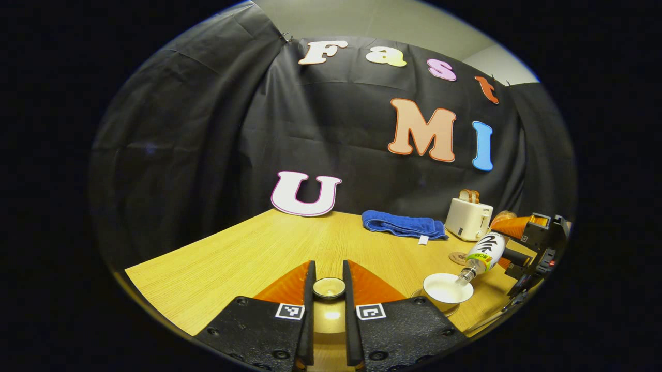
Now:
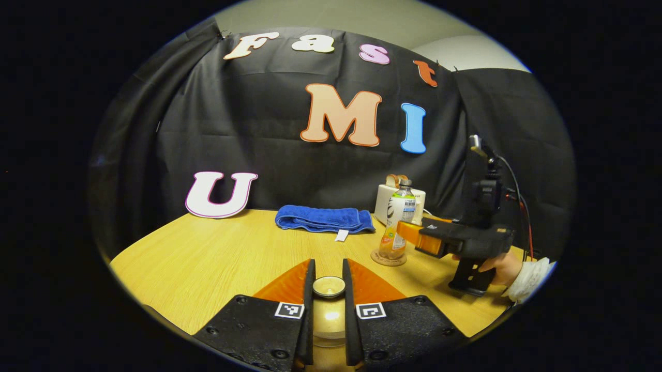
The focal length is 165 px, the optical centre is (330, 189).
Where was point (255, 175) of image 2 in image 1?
[339, 180]
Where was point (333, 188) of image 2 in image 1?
[412, 198]
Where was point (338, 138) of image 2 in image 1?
[420, 152]
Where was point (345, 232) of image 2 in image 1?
[426, 238]
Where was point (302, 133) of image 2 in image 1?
[390, 145]
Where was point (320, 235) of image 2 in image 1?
[404, 239]
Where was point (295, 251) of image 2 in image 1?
[389, 251]
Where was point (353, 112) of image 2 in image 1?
[433, 128]
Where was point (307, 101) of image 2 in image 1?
[392, 114]
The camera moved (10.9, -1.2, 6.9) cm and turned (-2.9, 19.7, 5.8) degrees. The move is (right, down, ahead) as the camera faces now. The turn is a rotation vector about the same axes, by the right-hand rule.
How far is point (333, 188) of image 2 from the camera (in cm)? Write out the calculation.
In image 1: (412, 198)
Lens distortion: too large to triangulate
Depth ≈ 71.4 cm
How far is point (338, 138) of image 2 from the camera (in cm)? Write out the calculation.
In image 1: (420, 152)
Lens distortion: too large to triangulate
Depth ≈ 65.2 cm
